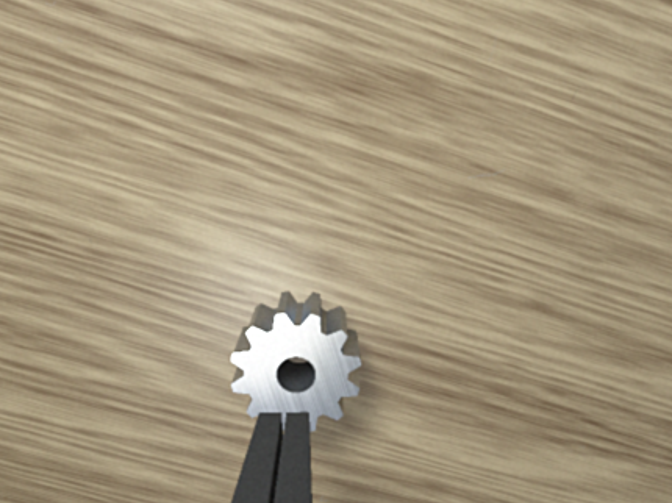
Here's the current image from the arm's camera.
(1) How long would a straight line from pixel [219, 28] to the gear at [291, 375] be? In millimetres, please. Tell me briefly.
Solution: My estimate is 101 millimeters.
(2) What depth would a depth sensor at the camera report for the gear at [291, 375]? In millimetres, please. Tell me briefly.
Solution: Its depth is about 179 millimeters.
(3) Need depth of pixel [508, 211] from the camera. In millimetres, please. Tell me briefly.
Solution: It's 177 millimeters away.
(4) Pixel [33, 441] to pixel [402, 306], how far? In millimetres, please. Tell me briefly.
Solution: The distance is about 129 millimeters.
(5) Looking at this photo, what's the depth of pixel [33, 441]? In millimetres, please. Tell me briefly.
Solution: The camera is 195 millimeters from pixel [33, 441].
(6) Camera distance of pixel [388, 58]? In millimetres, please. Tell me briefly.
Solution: About 167 millimeters from the camera.
